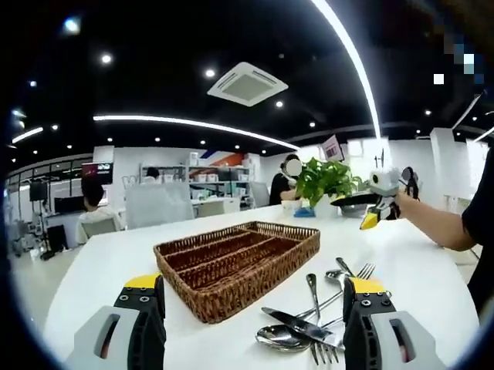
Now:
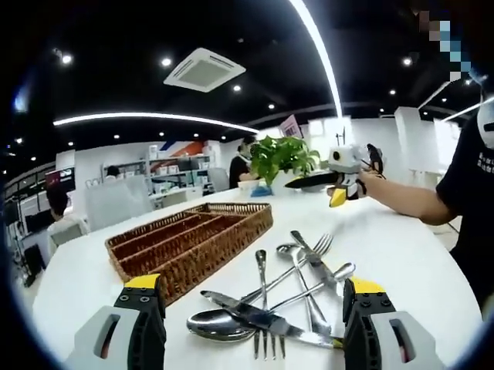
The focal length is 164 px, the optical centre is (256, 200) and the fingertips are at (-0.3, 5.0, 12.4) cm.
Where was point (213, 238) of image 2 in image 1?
[274, 261]
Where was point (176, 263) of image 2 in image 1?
[243, 281]
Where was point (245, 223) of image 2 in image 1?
[299, 248]
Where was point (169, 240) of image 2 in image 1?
[227, 257]
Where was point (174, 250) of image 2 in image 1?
[230, 266]
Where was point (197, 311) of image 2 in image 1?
[262, 325]
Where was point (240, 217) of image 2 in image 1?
[293, 241]
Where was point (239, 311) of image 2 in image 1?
[298, 327]
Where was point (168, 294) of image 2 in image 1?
[230, 308]
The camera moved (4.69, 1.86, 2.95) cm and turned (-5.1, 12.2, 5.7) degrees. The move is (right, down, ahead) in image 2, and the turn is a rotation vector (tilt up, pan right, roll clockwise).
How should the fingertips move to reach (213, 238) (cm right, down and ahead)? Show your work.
Same point in image 1: (274, 261)
Lens distortion: too large to triangulate
Estimated depth ≈ 23.0 cm
Right of the camera ≈ -6.3 cm
Down from the camera ≈ 5.7 cm
Offset = (right, down, depth) - fingertips = (-6.3, 5.7, 23.0) - (-0.3, 5.0, 12.4) = (-6.0, 0.7, 10.6) cm
Between the fingers? no
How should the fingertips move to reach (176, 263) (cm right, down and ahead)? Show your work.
Same point in image 1: (243, 281)
Lens distortion: too large to triangulate
Estimated depth ≈ 17.3 cm
Right of the camera ≈ -9.9 cm
Down from the camera ≈ 7.8 cm
Offset = (right, down, depth) - fingertips = (-9.9, 7.8, 17.3) - (-0.3, 5.0, 12.4) = (-9.6, 2.8, 4.9) cm
Between the fingers? no
